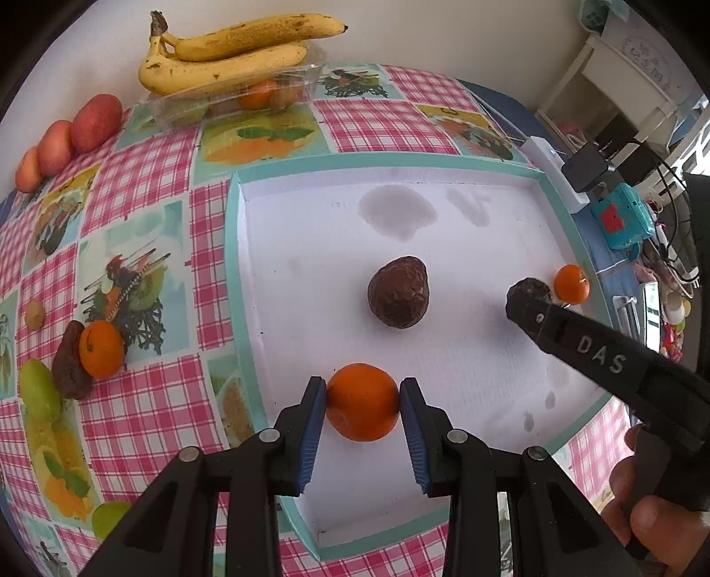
For a two-finger grasp, how wide is the small brown nut-like fruit at (x=398, y=291) in millimeters? Number only.
=> 34
What is the depth value of the small brown nut-like fruit at (x=398, y=291) in millimeters? Number only.
=> 141
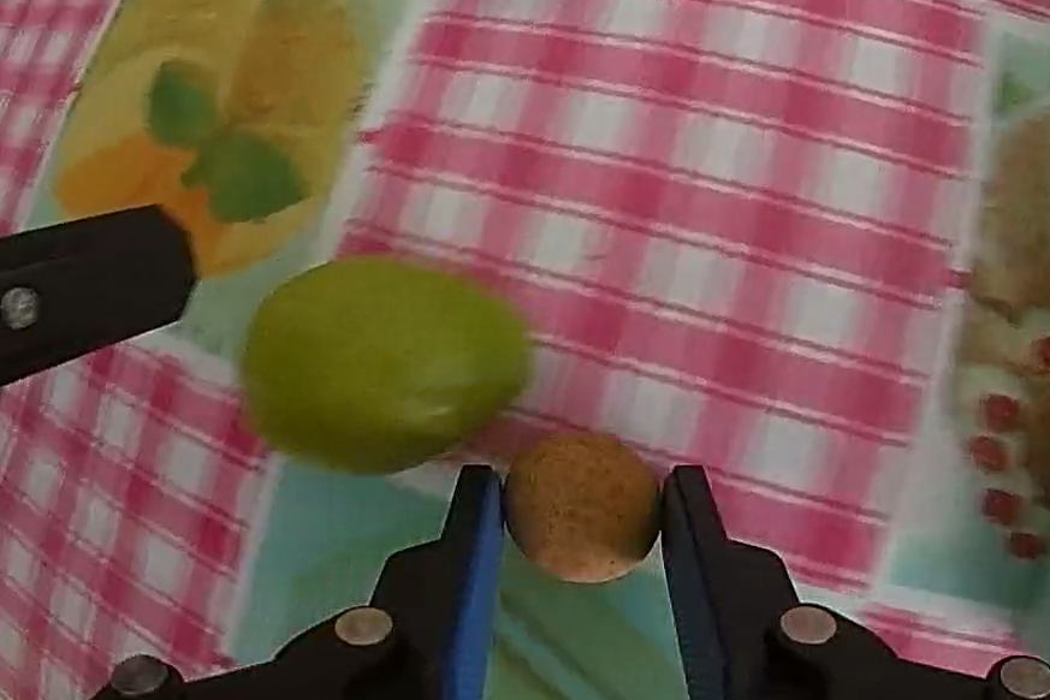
For a two-finger grasp, how wide is the green fruit at (x=373, y=365) in millimeters? Number only.
=> 47
What is the depth value of the green fruit at (x=373, y=365) in millimeters? Number only.
=> 116
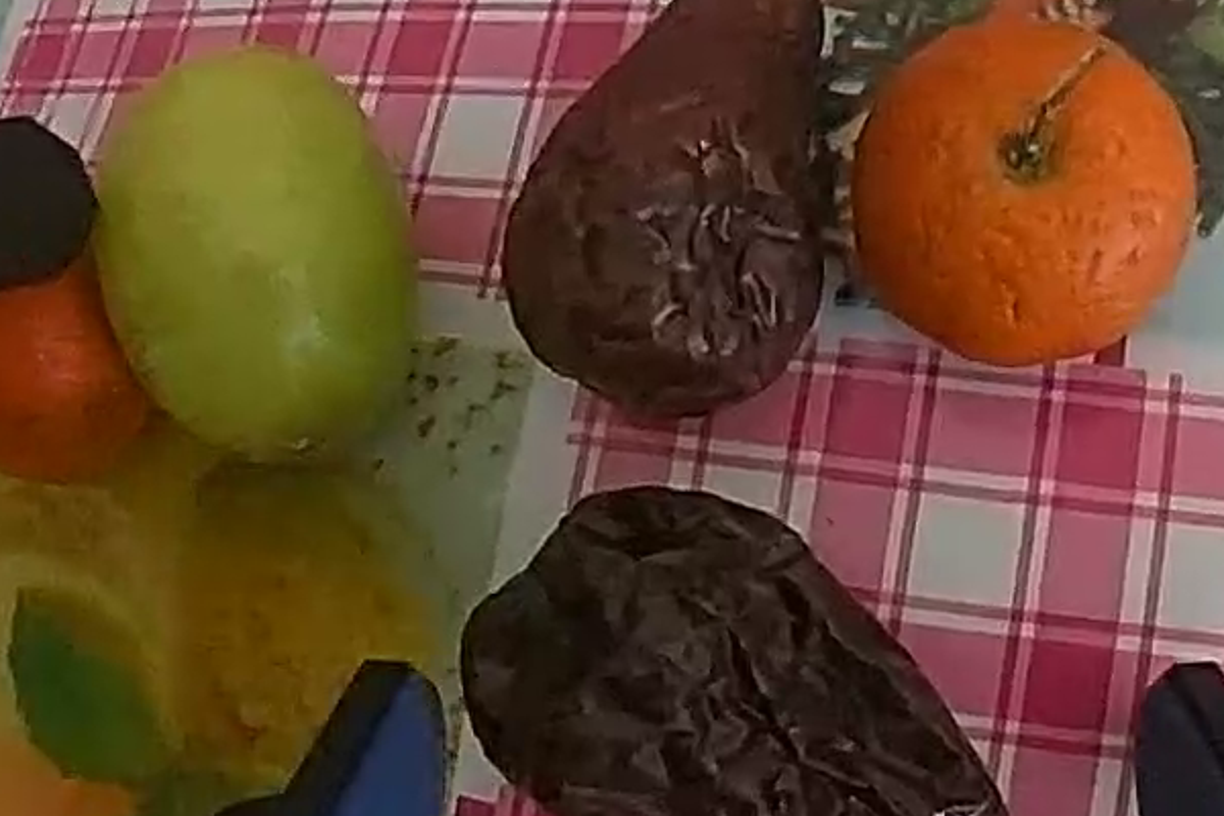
For a two-finger grasp, how wide is the little orange at (x=1016, y=160) in millimeters? Number only.
=> 34
What is the depth value of the little orange at (x=1016, y=160) in millimeters? Number only.
=> 117
